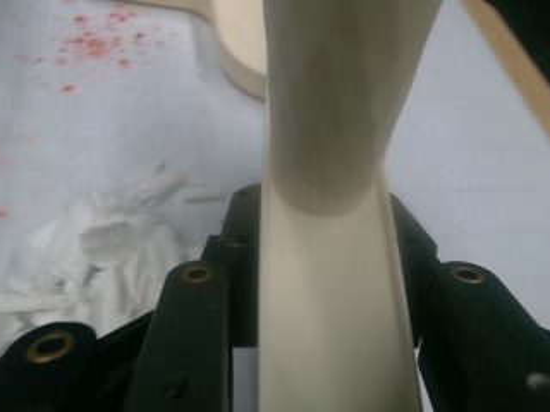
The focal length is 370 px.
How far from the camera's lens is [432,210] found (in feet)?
0.697

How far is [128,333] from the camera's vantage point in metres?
0.068

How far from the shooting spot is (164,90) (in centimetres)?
19.4

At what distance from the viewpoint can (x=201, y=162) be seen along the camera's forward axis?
0.589 feet

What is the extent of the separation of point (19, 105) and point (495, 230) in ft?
0.846

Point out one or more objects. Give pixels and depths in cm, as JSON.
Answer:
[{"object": "brush handle", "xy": [334, 284], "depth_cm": 7.5}]

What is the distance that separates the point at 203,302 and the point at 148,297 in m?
0.075

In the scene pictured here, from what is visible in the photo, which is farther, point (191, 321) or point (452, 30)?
point (452, 30)

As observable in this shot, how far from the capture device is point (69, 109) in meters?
0.171

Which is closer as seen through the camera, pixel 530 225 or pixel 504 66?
pixel 530 225

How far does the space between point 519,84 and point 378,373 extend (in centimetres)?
38.5

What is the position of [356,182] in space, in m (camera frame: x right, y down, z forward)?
(0.018, -0.005, 0.084)

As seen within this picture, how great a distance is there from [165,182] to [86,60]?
8.0 centimetres

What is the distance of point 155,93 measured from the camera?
7.52 inches

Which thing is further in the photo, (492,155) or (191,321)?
(492,155)

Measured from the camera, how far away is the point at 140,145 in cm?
17.4

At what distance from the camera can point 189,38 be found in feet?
0.716

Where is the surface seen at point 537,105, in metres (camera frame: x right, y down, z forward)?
(0.243, -0.093, 0.340)
